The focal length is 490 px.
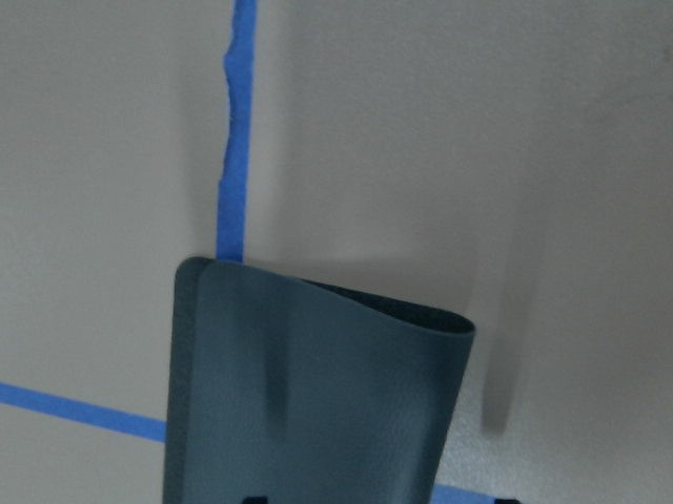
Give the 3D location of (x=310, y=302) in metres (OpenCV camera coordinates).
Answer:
(-0.009, 0.017, 0.160)

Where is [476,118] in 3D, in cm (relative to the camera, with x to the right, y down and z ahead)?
(4.2, -4.0, 14.5)

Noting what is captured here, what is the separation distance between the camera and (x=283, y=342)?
16.5 cm

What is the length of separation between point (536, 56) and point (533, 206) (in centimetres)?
4.3

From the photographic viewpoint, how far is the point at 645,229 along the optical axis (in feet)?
0.471

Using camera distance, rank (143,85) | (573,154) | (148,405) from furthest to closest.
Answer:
(148,405) > (143,85) > (573,154)

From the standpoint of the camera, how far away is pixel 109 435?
0.678ft

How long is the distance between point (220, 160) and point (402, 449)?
0.114m

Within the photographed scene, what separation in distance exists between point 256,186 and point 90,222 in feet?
0.223

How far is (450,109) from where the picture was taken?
14.6cm

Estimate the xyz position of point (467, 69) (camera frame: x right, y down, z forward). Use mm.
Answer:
(38, -53, 142)

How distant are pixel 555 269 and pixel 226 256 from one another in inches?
4.34

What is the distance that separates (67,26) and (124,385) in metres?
0.137

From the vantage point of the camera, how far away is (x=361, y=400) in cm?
15.9

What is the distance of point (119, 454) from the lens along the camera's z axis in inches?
8.19

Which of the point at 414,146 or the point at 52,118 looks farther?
the point at 52,118

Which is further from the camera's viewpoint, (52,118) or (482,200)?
(52,118)

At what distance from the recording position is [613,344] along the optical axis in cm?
15.4

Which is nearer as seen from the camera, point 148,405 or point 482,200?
point 482,200

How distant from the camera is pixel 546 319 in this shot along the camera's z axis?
15.7cm

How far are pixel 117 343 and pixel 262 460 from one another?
0.075 metres

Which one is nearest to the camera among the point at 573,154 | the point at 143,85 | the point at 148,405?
the point at 573,154

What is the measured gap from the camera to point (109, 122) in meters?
0.169
